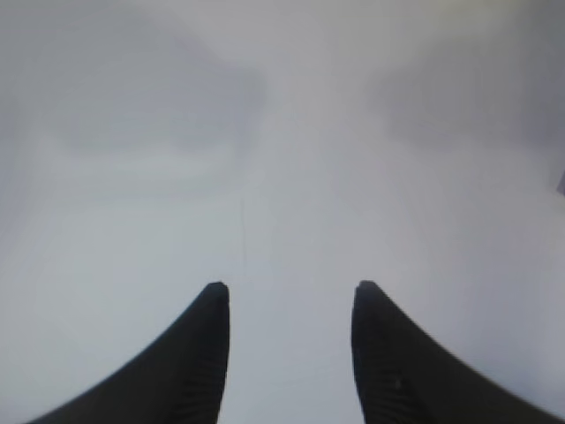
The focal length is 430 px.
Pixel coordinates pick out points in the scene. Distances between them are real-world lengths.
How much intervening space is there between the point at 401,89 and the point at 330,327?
150 millimetres

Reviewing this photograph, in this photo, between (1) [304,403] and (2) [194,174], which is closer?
(2) [194,174]

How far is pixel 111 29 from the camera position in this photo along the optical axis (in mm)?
240

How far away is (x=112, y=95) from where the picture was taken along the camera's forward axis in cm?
24.5

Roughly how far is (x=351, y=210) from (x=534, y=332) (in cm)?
14.2

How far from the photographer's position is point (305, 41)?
9.69 inches

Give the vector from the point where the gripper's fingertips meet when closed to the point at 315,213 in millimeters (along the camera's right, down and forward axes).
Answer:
(18, -22, 140)

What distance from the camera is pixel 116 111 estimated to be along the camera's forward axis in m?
0.25

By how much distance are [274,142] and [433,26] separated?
0.11 m

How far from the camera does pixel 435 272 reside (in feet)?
0.88

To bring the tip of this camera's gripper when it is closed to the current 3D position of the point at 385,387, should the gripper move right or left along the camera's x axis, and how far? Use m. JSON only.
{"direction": "right", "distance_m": 0.019}

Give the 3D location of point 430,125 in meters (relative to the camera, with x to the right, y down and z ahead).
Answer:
(0.087, -0.042, 0.256)

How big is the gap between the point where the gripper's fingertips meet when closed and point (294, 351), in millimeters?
165

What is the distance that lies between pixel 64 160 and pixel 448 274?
0.781 ft

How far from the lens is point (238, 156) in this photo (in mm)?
253

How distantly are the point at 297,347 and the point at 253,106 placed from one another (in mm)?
150

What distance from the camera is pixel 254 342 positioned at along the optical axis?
270 millimetres

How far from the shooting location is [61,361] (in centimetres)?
26.6

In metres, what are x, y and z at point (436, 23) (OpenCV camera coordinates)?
(0.087, -0.099, 0.248)

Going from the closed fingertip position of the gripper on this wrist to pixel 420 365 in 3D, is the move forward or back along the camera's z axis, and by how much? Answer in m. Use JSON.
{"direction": "back", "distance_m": 0.042}

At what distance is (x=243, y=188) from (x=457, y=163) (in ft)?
0.42

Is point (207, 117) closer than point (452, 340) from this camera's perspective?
Yes

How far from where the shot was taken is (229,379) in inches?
10.74

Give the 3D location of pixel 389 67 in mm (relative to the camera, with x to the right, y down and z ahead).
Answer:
(62, -75, 250)

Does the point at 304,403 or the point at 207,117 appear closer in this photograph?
the point at 207,117
